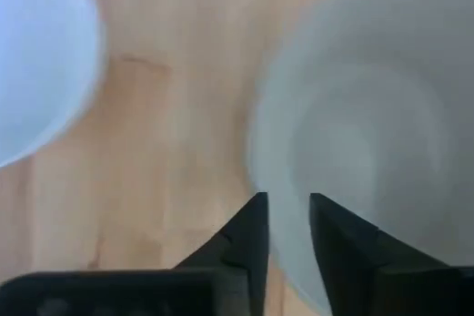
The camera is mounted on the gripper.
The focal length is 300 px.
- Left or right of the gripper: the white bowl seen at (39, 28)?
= left
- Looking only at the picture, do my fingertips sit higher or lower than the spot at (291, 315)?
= higher
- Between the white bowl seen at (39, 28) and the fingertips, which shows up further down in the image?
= the fingertips
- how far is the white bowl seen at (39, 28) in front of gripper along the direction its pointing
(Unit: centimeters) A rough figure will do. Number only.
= 12
